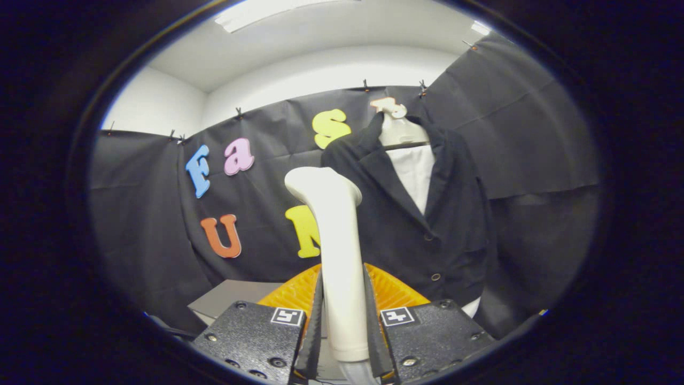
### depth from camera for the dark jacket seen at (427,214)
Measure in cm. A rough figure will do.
That's 35 cm.

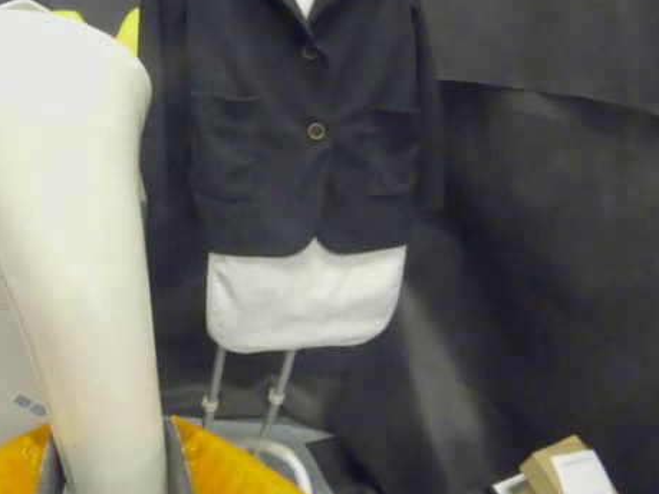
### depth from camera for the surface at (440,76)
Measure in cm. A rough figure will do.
That's 96 cm.

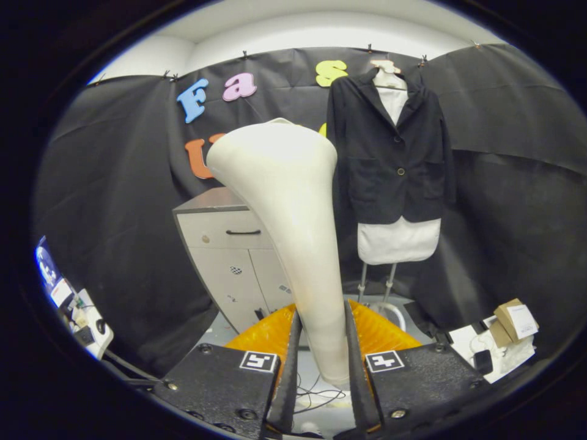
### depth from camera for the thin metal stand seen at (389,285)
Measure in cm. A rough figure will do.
That's 86 cm.

